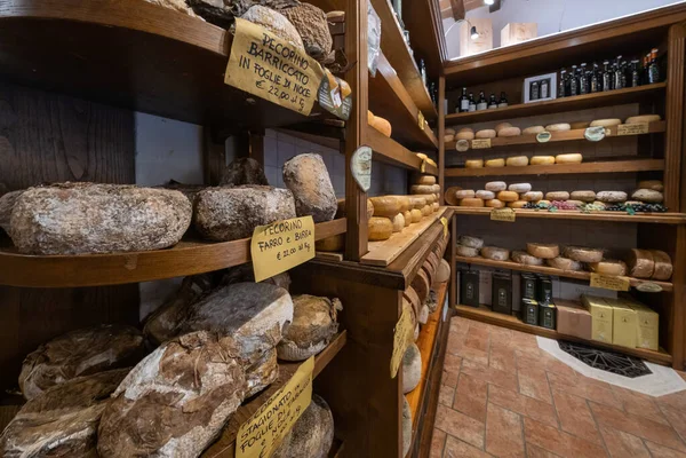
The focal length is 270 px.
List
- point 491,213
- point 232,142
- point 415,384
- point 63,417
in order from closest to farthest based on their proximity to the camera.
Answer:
point 63,417
point 232,142
point 415,384
point 491,213

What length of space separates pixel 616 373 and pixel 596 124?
185 centimetres

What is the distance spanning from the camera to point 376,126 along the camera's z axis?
3.25 ft

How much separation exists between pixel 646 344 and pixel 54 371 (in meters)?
3.21

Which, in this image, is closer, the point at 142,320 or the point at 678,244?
the point at 142,320

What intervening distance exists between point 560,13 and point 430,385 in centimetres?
332

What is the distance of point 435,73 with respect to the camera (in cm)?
251

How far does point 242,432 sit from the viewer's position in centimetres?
40

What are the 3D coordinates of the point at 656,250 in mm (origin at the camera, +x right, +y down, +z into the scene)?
(2394, 161, 2066)

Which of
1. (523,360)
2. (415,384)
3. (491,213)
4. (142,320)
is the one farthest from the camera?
(491,213)

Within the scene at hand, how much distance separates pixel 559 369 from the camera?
188cm

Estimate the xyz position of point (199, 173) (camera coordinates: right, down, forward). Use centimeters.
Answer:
(-44, -17, 83)

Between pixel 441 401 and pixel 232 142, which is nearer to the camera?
pixel 232 142

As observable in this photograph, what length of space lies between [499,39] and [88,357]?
378 centimetres

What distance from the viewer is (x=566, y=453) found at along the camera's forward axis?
4.17ft

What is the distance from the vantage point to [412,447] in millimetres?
983

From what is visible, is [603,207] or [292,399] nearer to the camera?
[292,399]

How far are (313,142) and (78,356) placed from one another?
1058mm

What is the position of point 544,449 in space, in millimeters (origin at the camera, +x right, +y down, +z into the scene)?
(960, 1047, 1288)

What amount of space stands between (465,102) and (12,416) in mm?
3223

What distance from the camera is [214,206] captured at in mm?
426

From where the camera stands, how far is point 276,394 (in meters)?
0.47

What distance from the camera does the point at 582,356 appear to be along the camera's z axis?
2031mm
